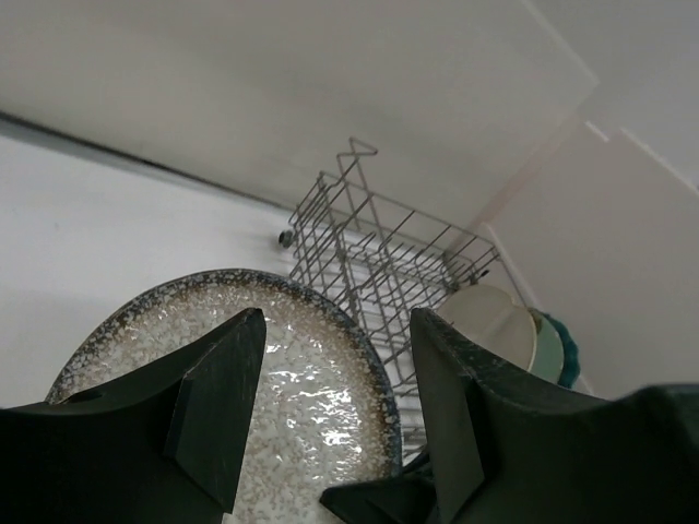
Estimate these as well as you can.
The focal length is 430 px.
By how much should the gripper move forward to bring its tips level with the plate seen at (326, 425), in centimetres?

Around 5.0 centimetres forward.

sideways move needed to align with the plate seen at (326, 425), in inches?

I'd say 0.7 inches left.

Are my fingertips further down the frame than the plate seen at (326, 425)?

No.

